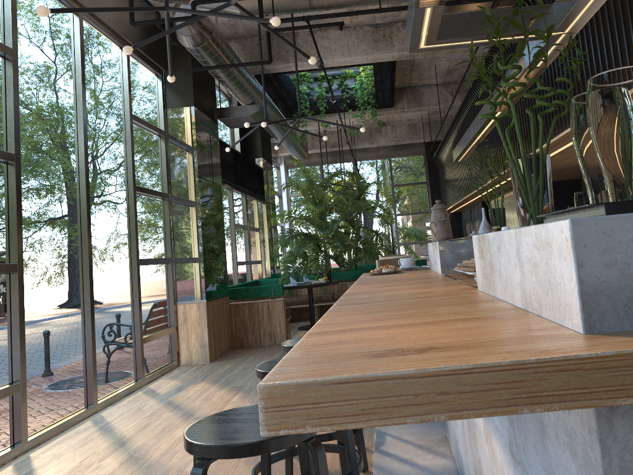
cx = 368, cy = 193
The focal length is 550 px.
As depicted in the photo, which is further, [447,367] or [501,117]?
[501,117]

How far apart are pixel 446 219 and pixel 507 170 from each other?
432 centimetres

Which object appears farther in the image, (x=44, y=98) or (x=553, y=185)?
(x=553, y=185)

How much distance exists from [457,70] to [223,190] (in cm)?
488

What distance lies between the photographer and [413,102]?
36.6 feet

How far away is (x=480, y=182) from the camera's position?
9.00 metres

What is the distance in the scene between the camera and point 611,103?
2.56 feet

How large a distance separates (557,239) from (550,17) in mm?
2614

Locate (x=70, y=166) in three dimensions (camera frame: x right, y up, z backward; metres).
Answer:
(-2.68, 0.25, -4.92)

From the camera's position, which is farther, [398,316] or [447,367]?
[398,316]

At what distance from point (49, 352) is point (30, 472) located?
3.62 ft

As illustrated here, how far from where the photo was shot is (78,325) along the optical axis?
482 centimetres

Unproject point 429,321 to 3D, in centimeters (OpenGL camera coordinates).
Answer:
(11, -23, -97)

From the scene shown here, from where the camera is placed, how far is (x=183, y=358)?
6.82m

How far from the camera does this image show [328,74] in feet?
37.3

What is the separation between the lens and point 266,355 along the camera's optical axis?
6.95 meters

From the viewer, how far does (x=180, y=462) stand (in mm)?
3401

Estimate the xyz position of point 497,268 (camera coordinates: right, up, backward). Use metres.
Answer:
(0.29, -0.17, -1.22)

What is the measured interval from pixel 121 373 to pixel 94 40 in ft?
11.1

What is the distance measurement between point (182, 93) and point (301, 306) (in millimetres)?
4706

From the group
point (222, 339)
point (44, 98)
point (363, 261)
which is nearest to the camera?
point (44, 98)

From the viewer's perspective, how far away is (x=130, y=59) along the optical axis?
20.9 feet

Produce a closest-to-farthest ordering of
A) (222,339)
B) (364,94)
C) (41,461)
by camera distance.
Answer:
(41,461)
(222,339)
(364,94)
